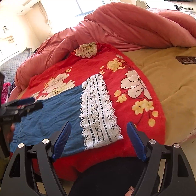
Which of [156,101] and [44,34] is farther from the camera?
[44,34]

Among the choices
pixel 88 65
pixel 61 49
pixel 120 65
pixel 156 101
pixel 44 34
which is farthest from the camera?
pixel 44 34

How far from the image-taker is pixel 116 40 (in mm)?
433

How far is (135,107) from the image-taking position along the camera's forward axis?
0.167m

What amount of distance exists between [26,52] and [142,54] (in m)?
2.323

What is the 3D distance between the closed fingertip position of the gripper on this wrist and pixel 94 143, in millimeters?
42

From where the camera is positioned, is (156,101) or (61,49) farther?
(61,49)

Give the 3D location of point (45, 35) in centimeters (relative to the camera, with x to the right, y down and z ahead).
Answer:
(-169.4, -200.6, 207.7)

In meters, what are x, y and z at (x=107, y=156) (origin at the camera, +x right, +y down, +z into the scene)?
(0.016, 0.100, 0.137)

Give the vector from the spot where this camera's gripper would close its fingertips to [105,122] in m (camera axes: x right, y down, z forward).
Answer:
(0.009, 0.003, 0.024)

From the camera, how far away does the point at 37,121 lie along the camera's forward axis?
9.87 inches

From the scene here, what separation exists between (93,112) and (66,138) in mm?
86

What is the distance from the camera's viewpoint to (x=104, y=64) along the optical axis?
1.179 feet

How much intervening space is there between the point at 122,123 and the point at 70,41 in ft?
2.024

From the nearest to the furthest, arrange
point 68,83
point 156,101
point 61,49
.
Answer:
point 156,101 → point 68,83 → point 61,49

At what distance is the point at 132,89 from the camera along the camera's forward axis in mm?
197

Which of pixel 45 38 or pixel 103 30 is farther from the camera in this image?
pixel 45 38

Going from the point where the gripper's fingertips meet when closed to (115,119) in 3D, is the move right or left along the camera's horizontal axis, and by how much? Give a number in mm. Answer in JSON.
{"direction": "right", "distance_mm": 28}

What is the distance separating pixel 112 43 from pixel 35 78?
0.677 metres

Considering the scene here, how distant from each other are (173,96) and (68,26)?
3.358m

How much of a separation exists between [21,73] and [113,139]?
3.488 ft

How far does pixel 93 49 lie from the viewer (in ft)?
1.509

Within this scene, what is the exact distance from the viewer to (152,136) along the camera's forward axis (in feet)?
0.407

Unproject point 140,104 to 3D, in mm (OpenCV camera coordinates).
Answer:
(83, 12, 168)

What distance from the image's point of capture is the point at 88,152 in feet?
0.481

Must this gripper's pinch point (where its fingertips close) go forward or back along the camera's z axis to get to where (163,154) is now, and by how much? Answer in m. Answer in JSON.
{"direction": "back", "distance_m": 0.074}

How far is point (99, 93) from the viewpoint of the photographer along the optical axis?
0.659ft
